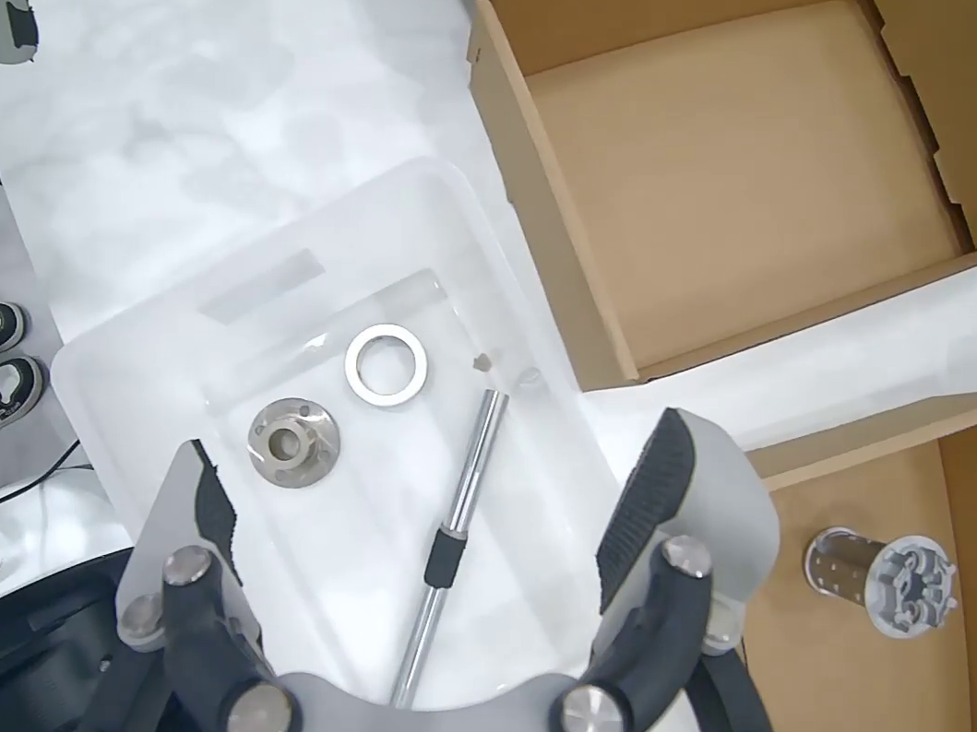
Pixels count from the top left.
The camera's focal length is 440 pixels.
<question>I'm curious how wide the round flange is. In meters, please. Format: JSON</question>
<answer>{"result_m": 0.054}</answer>
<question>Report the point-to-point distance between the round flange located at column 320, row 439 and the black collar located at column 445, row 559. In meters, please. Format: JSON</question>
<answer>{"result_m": 0.104}</answer>
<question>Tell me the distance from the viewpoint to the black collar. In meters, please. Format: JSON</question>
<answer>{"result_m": 0.264}</answer>
